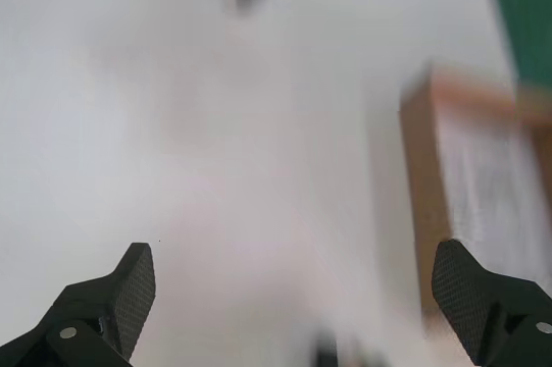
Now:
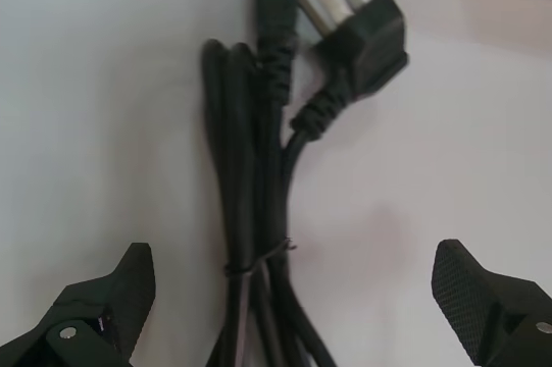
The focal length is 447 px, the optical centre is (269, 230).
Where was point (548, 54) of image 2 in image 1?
hidden
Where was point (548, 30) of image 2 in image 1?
hidden
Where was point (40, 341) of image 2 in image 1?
on the gripper
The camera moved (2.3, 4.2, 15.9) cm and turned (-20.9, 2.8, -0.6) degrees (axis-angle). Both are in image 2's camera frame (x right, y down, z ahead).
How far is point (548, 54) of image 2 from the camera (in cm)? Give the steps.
In image 1: hidden, so can't triangulate
Depth by eye ≈ 21.0 cm
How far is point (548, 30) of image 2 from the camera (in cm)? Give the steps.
In image 1: hidden, so can't triangulate
Depth by eye ≈ 21.0 cm
